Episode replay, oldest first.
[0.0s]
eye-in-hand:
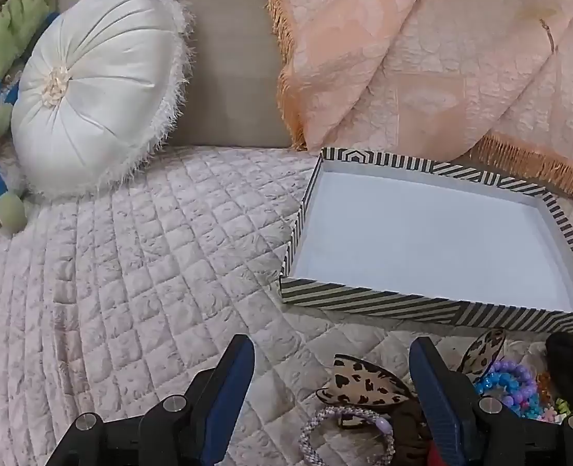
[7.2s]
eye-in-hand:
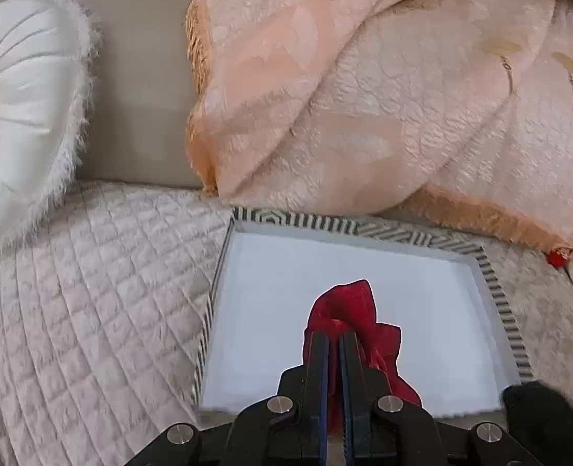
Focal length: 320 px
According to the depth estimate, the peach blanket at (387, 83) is 348 mm from the camera.
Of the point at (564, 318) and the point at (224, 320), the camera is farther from the point at (564, 318).
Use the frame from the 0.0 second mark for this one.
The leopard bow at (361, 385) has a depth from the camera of 174 mm.
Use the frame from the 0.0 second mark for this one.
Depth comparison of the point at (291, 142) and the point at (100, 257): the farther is the point at (291, 142).
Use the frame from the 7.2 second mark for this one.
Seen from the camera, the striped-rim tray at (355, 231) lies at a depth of 379 mm.
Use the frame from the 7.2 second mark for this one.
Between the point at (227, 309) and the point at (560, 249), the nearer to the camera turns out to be the point at (227, 309).
